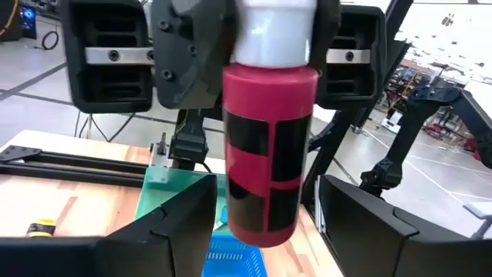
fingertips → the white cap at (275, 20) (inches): 3
